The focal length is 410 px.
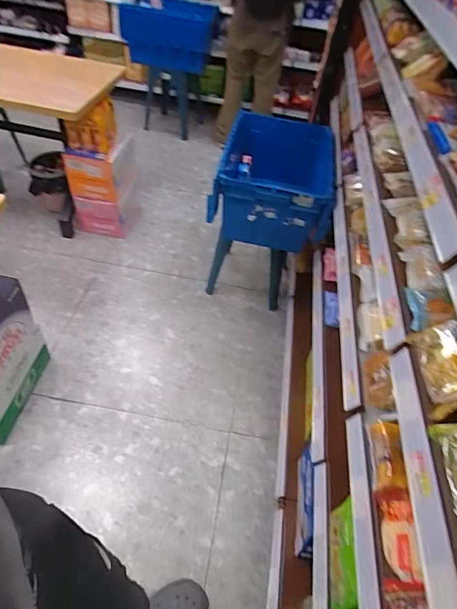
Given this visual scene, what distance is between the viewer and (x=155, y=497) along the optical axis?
4.672 ft

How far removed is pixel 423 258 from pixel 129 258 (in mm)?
1773

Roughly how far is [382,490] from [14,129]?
7.646 ft

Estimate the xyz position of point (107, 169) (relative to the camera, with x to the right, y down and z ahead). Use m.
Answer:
(-0.605, -0.676, 2.056)

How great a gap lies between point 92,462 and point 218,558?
549 mm

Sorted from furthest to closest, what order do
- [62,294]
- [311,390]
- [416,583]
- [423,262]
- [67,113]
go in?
1. [62,294]
2. [67,113]
3. [311,390]
4. [423,262]
5. [416,583]

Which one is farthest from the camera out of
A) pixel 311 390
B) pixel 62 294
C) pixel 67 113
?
pixel 62 294

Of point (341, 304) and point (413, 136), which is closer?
point (413, 136)

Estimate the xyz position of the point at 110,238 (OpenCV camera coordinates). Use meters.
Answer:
(-0.683, -0.381, 2.373)

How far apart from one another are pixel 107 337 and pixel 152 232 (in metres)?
0.83

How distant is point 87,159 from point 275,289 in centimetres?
114.8

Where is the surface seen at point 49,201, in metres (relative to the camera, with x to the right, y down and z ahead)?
(-1.022, -0.585, 2.333)

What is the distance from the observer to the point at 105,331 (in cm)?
190.2

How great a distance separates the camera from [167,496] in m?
1.43

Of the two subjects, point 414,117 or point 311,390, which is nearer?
point 414,117

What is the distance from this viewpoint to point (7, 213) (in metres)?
2.43

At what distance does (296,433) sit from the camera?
4.952 feet

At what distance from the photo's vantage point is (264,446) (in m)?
1.59

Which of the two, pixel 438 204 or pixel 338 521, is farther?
pixel 338 521

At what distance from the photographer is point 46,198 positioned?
7.616 ft

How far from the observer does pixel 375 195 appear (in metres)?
1.11

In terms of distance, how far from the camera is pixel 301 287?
204.4 centimetres

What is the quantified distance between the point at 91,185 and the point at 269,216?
3.489 feet
